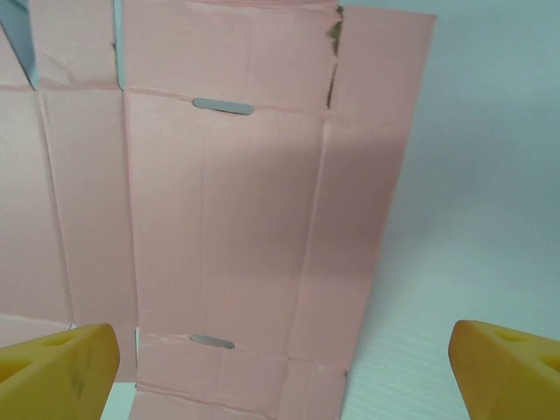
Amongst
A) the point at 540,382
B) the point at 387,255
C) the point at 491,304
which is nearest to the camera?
the point at 540,382

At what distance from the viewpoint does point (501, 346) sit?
2.94 inches

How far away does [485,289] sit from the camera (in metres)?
0.192

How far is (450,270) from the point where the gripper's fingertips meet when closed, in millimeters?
148

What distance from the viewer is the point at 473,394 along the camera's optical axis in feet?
0.277

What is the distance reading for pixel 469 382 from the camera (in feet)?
0.283

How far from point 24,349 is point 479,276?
209 millimetres

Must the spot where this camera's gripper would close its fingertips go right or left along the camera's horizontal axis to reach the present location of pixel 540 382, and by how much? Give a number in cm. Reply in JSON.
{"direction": "right", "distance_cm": 4.7}

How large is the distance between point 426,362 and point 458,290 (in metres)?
0.045

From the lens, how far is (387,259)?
0.223m

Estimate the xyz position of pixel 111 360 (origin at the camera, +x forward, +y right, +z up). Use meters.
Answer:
(0.092, -0.046, -0.041)

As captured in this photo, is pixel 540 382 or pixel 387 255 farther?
pixel 387 255

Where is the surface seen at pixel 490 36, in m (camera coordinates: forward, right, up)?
(0.234, 0.144, 0.120)

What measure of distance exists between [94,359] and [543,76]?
27.2 centimetres

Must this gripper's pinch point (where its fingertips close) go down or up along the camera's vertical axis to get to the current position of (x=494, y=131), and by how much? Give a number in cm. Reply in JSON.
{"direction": "up", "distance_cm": 8.5}

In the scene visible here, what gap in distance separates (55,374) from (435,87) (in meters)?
0.262

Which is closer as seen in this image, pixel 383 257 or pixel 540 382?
pixel 540 382

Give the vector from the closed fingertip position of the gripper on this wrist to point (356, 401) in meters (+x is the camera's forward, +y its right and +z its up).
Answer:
(0.113, 0.044, -0.081)

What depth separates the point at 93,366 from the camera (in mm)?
84

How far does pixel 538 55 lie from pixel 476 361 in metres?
0.221

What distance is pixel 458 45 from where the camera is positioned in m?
0.243

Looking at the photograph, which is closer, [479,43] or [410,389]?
[410,389]

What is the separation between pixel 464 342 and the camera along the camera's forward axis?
0.289ft

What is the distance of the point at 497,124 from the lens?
0.214 m

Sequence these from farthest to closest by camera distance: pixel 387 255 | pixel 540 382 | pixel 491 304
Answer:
pixel 387 255 > pixel 491 304 > pixel 540 382

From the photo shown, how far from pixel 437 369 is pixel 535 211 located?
0.346ft

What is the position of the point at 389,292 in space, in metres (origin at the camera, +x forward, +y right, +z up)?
(0.216, 0.068, -0.053)
